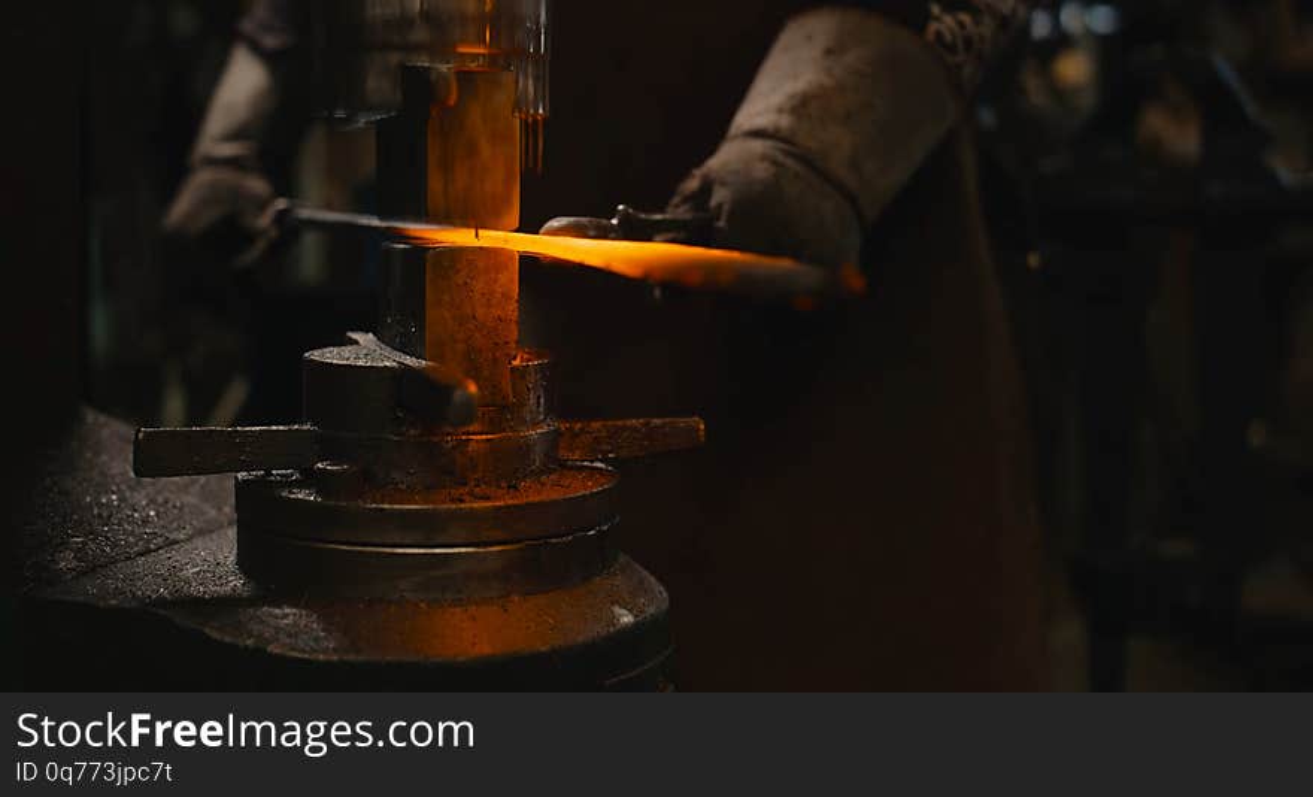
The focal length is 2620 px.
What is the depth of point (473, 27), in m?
1.930
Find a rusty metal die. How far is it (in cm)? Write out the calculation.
Location: (434, 514)
Edge pixels: (237, 517), (616, 508)
Size in the image = √((616 − 237)² + (517 − 508)²) = 379 px
Physical size ≈ 26.9 cm
Distance = focal length × physical size / size in the image = 2620 × 26.9 / 379 = 186.0 cm
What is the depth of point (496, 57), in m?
1.943
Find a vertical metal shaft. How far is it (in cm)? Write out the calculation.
Location: (454, 190)
Edge pixels: (448, 70), (481, 402)
Size in the image = √((481 − 448)² + (402 − 70)²) = 334 px
Physical size ≈ 24.2 cm
Distance = focal length × physical size / size in the image = 2620 × 24.2 / 334 = 189.8 cm
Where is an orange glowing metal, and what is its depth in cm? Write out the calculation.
Location: (608, 254)
Edge pixels: (272, 209), (863, 285)
Size in the image = √((863 − 272)² + (285 − 209)²) = 596 px
Physical size ≈ 38.4 cm
Distance = focal length × physical size / size in the image = 2620 × 38.4 / 596 = 168.8 cm
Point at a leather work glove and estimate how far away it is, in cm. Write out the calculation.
Location: (822, 136)
Edge pixels: (721, 247), (918, 38)
Size in the image = √((918 − 721)² + (247 − 38)²) = 287 px
Physical size ≈ 27.7 cm
Distance = focal length × physical size / size in the image = 2620 × 27.7 / 287 = 252.9 cm
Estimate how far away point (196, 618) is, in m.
1.846
